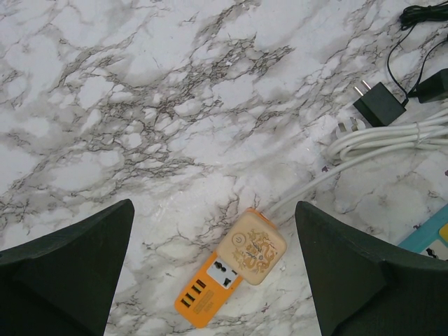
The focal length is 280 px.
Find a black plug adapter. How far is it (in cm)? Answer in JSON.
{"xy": [380, 108], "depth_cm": 33.4}
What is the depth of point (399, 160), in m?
0.353
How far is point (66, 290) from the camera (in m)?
0.087
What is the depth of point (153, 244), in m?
0.380
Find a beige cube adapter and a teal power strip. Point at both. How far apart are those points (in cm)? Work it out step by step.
Beige cube adapter: pixel (253, 246), depth ≈ 27.7 cm
Teal power strip: pixel (428, 241), depth ≈ 31.5 cm
Offset across the image ≈ 20.8 cm
Depth offset = 31.5 - 27.7 = 3.8 cm
Distance = √(offset across the image² + depth offset²) = √(20.8² + 3.8²) = 21.1 cm
